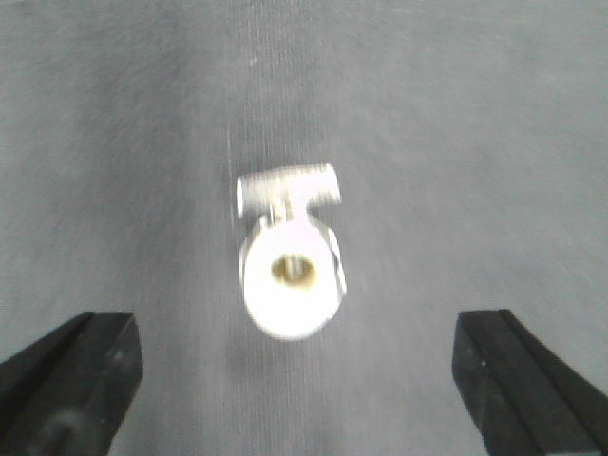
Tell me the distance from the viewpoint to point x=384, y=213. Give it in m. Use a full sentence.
The z-distance from the camera to point x=384, y=213 is 0.260 meters.
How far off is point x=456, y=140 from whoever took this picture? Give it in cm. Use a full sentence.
Point x=456, y=140 lies at roughly 25.8 centimeters from the camera.
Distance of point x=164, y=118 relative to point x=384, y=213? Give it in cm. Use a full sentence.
Going straight from point x=384, y=213 to point x=164, y=118 covers 13.3 centimeters.
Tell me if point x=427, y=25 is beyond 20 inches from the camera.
No.
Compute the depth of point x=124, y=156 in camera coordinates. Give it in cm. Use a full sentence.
Seen from the camera, point x=124, y=156 lies at a depth of 26.3 centimeters.
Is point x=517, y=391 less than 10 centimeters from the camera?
Yes.
